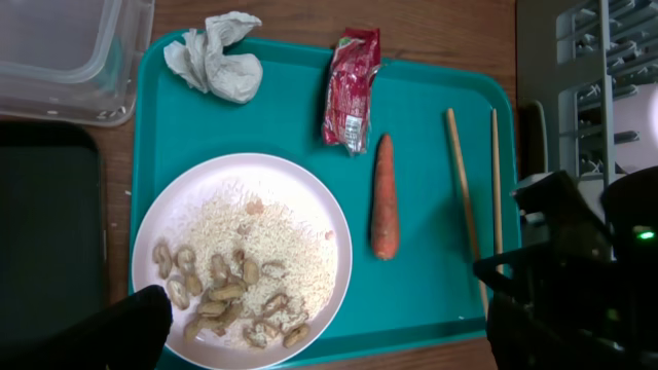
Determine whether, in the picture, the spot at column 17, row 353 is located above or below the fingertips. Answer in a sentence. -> In the picture, the spot at column 17, row 353 is below the fingertips.
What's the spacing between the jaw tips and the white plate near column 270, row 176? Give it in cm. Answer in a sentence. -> The fingertips are 22.5 cm from the white plate near column 270, row 176.
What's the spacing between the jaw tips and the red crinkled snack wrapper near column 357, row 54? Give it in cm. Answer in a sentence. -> The fingertips are 29.2 cm from the red crinkled snack wrapper near column 357, row 54.
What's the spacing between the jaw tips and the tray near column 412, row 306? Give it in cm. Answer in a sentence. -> The fingertips are 29.5 cm from the tray near column 412, row 306.
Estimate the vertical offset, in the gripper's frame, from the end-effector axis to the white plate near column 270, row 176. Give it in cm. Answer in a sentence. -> The gripper's vertical error to the white plate near column 270, row 176, expressed in its own frame, is 5.6 cm down.
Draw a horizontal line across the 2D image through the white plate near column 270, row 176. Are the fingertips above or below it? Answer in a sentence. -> The fingertips appear below the white plate near column 270, row 176 in the 2D image.
